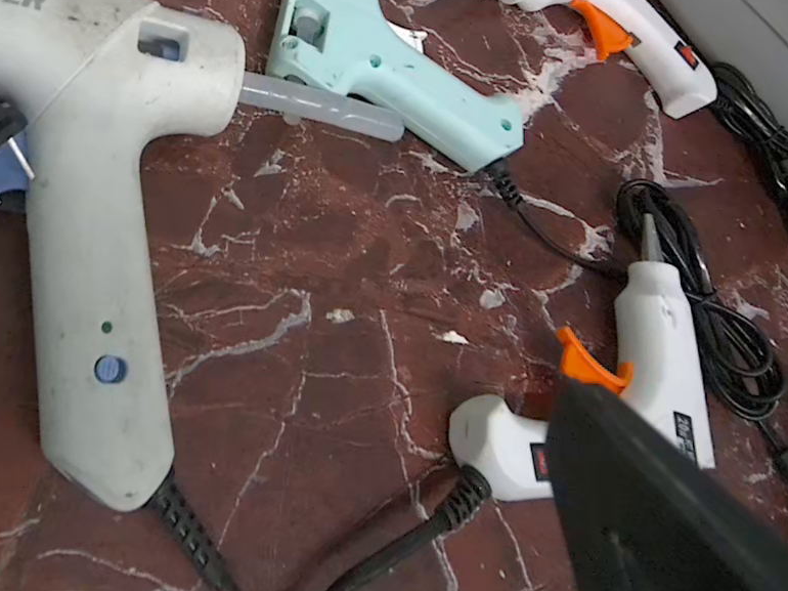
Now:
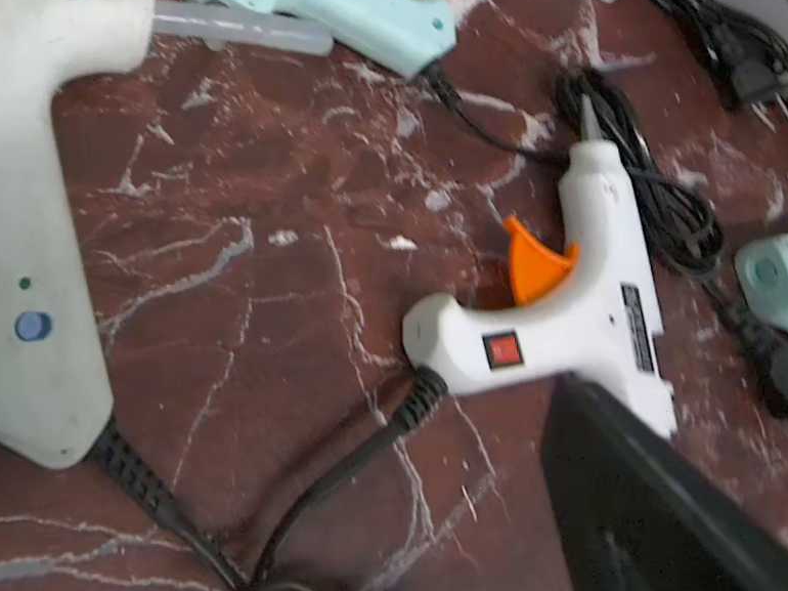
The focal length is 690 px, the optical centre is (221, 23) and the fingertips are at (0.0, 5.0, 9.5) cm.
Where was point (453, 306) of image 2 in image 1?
[503, 409]
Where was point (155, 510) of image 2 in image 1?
[203, 567]
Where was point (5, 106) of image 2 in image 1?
[102, 156]
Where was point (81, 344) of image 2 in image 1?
[151, 393]
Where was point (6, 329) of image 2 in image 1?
[87, 368]
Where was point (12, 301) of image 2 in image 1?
[94, 343]
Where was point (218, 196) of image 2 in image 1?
[281, 266]
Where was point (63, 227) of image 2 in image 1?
[143, 278]
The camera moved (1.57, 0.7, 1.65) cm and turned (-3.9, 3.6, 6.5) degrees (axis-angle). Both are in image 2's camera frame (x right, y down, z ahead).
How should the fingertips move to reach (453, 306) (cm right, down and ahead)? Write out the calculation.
Same point in image 1: (503, 409)
Lens distortion: small
Corrected for the turn = (503, 409) rotated by (3.9, -3.6, -6.5) degrees = (482, 312)
Parallax in x = 482 - 453 = 29 px
Pixels from centre = 482 - 221 = 261 px
Depth = (focal length × move right - pixels from centre × move ahead) / parallax = (690 × 1.57 - 261 × 1.65) / 29 = (1083.3 - 430.65) / 29 = 652.65 / 29 = 22.5 cm
Right of the camera ≈ 7.5 cm
Down from the camera ≈ 8.6 cm
Offset = (right, down, depth) - fingertips = (7.5, 8.6, 22.5) - (0.0, 5.0, 9.5) = (7.5, 3.6, 13.0) cm
Between the fingers? no
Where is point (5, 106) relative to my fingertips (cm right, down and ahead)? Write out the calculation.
Same point in image 1: (102, 156)
Lens distortion: small
Corrected for the turn = (102, 156) rotated by (3.9, -3.6, -6.5) degrees = (72, 124)
Parallax in x = 72 - 5 = 67 px
Pixels from centre = 72 - 221 = -149 px
Depth = (focal length × move right - pixels from centre × move ahead) / parallax = (690 × 1.57 - (-149) × 1.65) / 67 = (1083.3 - (-245.85)) / 67 = 1329.15 / 67 = 19.8 cm
Right of the camera ≈ -6.2 cm
Down from the camera ≈ 2.2 cm
Offset = (right, down, depth) - fingertips = (-6.2, 2.2, 19.8) - (0.0, 5.0, 9.5) = (-6.2, -2.8, 10.3) cm
Between the fingers? no
